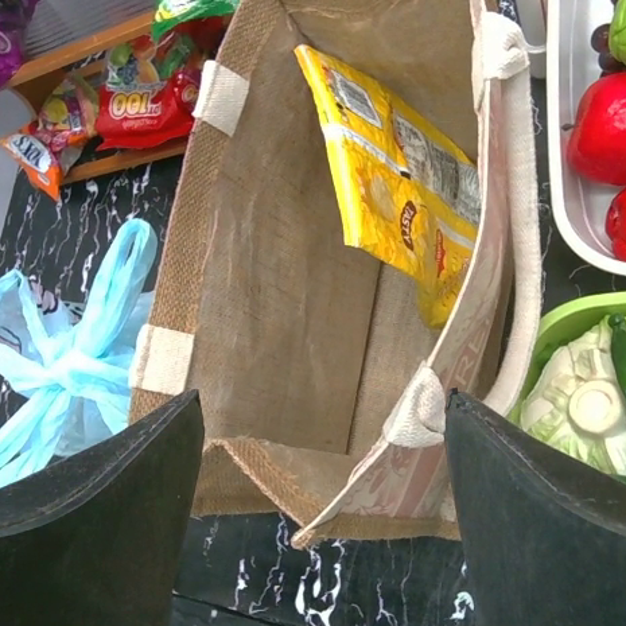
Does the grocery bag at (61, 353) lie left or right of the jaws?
left

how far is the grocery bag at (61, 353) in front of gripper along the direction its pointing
157 mm

